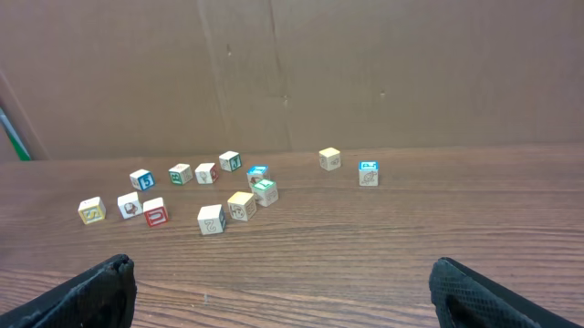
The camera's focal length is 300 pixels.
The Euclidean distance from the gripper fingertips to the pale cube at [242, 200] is 14 inches.
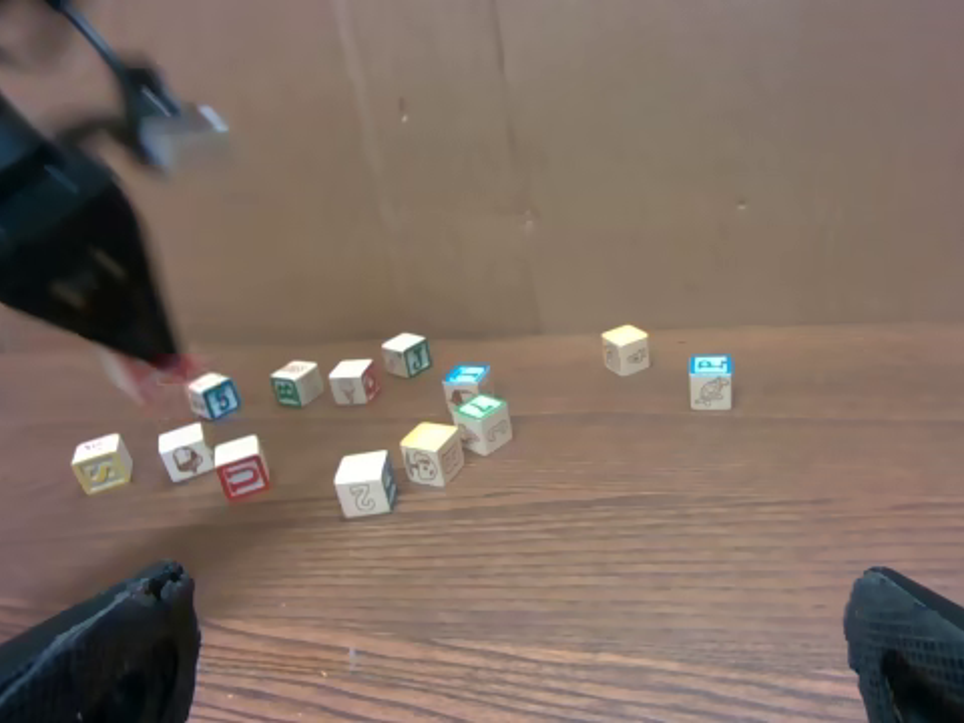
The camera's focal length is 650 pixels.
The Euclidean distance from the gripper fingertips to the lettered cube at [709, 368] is 16 inches.
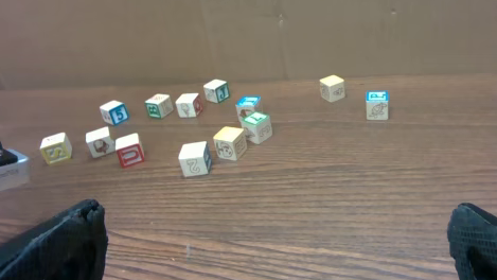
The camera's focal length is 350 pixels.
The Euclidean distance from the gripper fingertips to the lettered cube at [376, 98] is 16 inches.
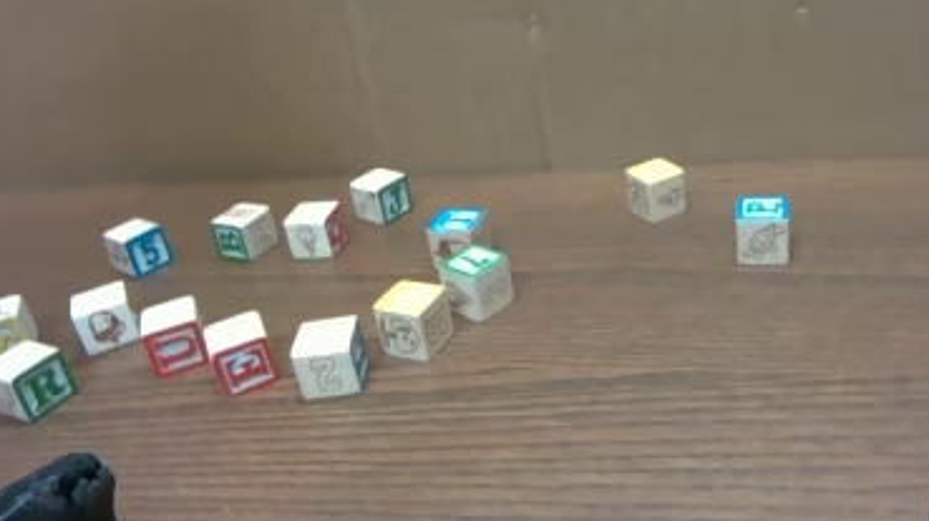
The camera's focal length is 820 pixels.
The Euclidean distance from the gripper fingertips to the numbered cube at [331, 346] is 13 inches.
